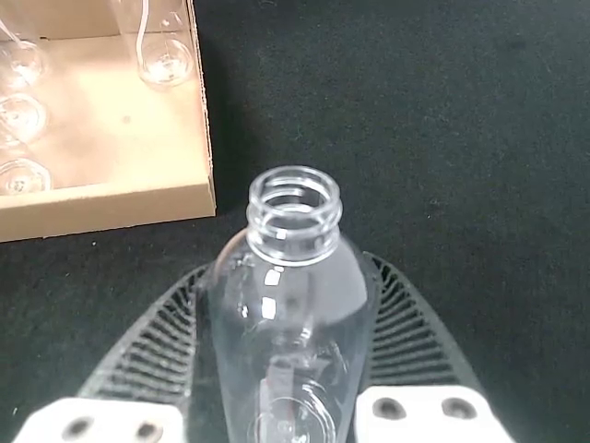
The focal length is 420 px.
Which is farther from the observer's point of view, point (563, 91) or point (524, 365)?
point (563, 91)

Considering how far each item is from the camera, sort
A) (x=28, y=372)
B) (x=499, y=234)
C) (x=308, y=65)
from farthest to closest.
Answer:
(x=308, y=65) → (x=499, y=234) → (x=28, y=372)

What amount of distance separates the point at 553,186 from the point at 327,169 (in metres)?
0.149

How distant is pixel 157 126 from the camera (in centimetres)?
27.6

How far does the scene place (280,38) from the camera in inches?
12.23

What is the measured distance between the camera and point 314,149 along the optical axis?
27.9 centimetres

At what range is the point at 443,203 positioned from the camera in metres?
0.269

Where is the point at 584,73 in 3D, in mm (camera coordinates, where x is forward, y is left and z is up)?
(313, -220, 107)

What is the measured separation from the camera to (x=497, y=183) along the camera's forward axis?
0.276 metres

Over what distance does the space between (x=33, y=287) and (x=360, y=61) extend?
259mm

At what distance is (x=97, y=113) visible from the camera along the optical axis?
0.910 feet

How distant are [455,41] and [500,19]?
0.046m

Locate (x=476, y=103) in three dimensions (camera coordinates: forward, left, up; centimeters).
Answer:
(29.8, -13.2, 8.0)

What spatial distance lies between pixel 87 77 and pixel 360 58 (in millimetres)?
193

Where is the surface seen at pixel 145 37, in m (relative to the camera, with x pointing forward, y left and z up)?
(0.278, 0.095, 0.118)

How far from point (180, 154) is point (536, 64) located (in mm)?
269

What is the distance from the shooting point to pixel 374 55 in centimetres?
30.9

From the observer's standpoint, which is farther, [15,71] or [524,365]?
[15,71]

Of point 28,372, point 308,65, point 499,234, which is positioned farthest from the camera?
point 308,65

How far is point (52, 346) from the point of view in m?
0.226

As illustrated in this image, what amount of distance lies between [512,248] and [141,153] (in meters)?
0.240

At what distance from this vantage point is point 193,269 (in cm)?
24.4

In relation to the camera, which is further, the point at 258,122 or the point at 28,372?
the point at 258,122
